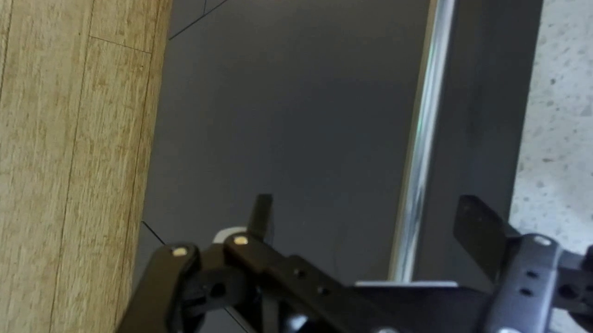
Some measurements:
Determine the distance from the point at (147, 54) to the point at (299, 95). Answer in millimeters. 661 millimeters.
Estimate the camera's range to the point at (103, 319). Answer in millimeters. 837 millimeters.
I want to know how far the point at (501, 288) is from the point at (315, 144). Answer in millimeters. 227 millimeters.
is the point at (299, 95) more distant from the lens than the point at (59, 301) No.
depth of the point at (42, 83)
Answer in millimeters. 726 millimeters.
